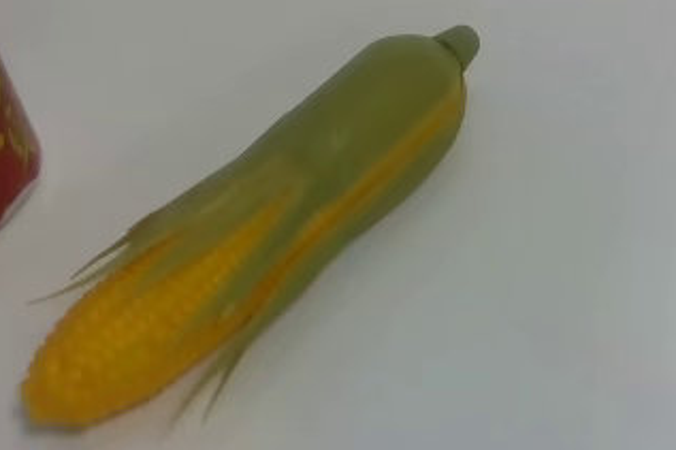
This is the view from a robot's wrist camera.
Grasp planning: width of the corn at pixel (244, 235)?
5.0 cm
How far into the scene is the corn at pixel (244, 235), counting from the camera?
41.9 cm
